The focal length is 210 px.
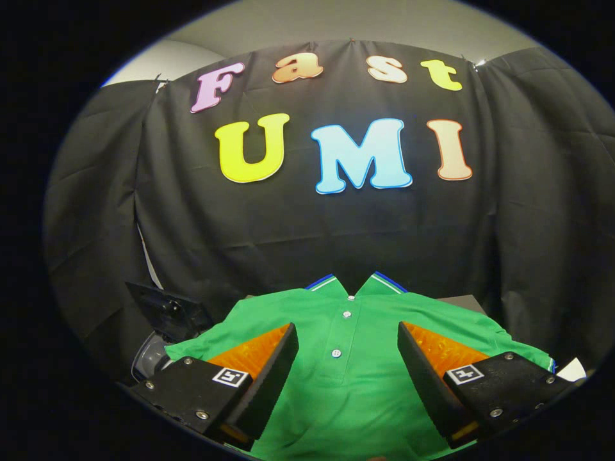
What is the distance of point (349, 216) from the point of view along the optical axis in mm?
752

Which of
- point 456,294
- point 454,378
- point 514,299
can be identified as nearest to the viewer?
point 454,378

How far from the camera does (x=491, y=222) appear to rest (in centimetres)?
60.7

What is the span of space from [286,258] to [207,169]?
1.784ft

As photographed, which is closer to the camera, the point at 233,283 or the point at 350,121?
the point at 350,121

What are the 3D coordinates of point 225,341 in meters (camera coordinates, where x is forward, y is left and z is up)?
(0.205, 0.108, -0.148)

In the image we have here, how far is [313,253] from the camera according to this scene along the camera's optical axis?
31.29 inches

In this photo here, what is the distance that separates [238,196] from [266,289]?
1.447 feet

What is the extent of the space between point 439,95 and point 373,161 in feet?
1.597

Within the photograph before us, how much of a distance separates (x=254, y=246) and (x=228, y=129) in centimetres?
58.4

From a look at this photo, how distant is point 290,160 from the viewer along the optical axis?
0.760m

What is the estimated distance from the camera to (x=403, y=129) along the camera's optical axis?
0.634 metres

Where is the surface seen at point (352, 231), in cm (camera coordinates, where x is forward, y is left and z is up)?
(75.9, -16.3, -0.4)

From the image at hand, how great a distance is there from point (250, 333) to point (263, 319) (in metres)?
0.029

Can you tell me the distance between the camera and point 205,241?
818 mm

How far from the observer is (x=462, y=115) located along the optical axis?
1.826 ft

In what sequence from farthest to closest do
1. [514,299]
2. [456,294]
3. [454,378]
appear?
[456,294] → [514,299] → [454,378]

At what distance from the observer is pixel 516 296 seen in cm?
47.0

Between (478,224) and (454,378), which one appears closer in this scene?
(454,378)

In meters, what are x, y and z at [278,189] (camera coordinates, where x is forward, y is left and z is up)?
(0.784, 0.112, 0.176)

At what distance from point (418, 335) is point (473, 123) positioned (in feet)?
3.116

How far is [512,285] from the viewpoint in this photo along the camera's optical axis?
498 mm
